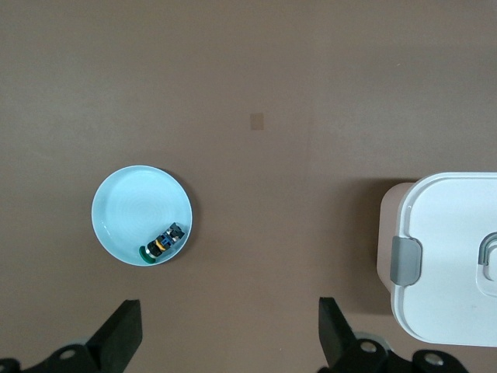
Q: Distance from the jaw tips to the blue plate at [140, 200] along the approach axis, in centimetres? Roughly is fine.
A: 40 centimetres ahead.
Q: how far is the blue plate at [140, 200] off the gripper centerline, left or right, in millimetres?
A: It's 195 millimetres left.
